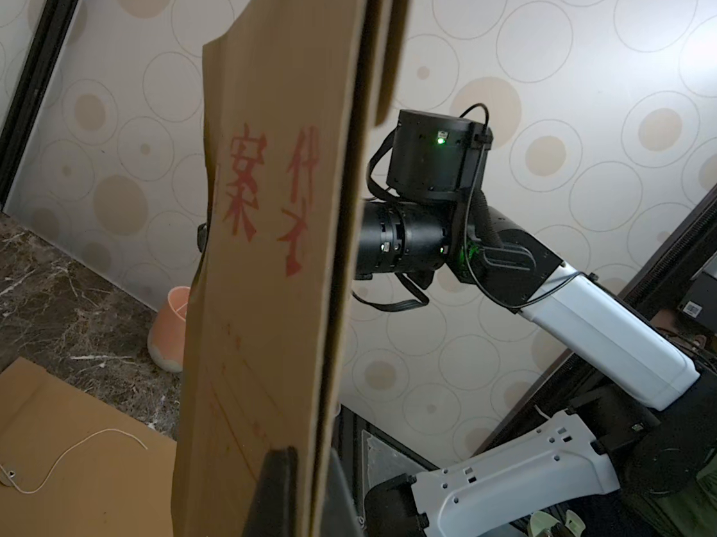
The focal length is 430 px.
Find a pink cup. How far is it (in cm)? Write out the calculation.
Location: (170, 327)
Edge pixels: (163, 369), (171, 289)
Span in pixels = √((171 − 163)² + (369 − 289)²) = 80 px
True span ≈ 11.3 cm
Distance from the camera = focal length × true span ÷ span in pixels = 430 × 11.3 ÷ 80 = 60.7 cm
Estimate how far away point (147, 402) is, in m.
0.584
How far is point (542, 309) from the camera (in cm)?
36.8
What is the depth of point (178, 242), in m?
0.788
